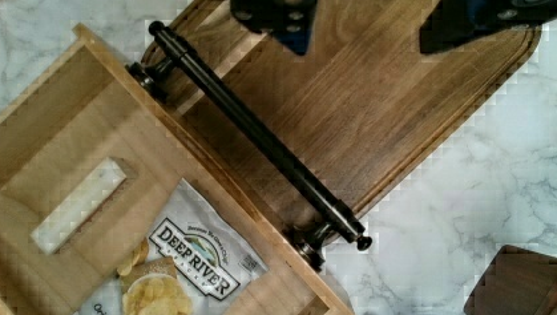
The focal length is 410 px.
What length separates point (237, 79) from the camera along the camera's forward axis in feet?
1.555

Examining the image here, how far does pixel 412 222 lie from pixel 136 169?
0.313 meters

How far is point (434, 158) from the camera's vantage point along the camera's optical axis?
0.457 m

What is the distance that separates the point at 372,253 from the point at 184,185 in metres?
0.220

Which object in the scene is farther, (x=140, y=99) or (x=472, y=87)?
(x=472, y=87)

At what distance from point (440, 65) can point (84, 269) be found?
0.452 meters

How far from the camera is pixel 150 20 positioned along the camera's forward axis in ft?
1.609

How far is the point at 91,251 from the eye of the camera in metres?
0.457

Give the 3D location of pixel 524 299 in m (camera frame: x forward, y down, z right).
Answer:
(0.362, 0.126, 0.218)

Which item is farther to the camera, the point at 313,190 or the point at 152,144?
the point at 152,144

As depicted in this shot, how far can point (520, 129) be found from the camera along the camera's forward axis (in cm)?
44.9

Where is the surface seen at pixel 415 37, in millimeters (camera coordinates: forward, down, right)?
(457, -134, 153)

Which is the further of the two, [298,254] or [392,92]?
[392,92]

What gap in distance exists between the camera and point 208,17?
48.1cm

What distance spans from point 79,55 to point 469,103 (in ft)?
1.337

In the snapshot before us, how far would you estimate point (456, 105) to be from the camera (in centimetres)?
44.9

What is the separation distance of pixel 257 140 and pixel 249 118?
0.88 inches

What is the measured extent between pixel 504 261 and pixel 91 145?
0.463m

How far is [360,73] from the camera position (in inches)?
18.15

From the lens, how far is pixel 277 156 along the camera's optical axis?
39.1 cm

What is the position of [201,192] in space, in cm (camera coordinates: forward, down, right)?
(44.7, 3.8, -8.4)
